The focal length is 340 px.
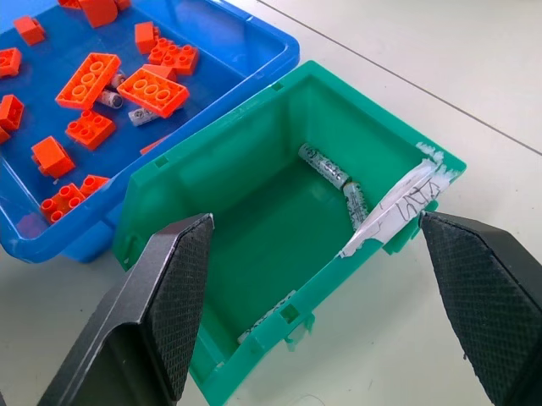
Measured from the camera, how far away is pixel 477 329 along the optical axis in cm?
7.3

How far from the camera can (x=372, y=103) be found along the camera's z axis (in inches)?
7.90

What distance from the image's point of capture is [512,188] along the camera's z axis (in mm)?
246

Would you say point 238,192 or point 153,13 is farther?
point 153,13

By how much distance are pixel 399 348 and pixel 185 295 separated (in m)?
0.163

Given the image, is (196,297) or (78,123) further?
(78,123)

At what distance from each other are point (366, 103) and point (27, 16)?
410mm

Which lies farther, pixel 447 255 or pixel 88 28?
pixel 88 28

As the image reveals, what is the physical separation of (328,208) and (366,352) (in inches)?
3.79

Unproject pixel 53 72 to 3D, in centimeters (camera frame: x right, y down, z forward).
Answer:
(-22.3, -13.6, 34.5)

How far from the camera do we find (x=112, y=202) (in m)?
0.198

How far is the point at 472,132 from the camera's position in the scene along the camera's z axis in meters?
0.279

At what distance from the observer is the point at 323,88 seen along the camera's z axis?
21.1 cm

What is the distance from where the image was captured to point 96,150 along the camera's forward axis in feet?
0.936

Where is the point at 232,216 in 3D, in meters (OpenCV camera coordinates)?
(-0.025, 0.010, 0.243)

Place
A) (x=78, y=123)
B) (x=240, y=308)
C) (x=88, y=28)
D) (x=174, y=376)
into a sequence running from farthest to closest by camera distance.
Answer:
(x=88, y=28), (x=78, y=123), (x=240, y=308), (x=174, y=376)

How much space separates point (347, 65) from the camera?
328 millimetres

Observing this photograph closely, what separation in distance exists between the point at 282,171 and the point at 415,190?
0.112 metres

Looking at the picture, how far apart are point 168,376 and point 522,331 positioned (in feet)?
0.220

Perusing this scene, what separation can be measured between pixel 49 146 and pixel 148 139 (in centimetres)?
7.9

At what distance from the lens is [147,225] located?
0.202m

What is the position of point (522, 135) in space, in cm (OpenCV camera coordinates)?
(21.1, -5.5, 27.4)

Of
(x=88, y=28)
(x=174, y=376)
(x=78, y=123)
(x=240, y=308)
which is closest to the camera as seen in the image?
(x=174, y=376)
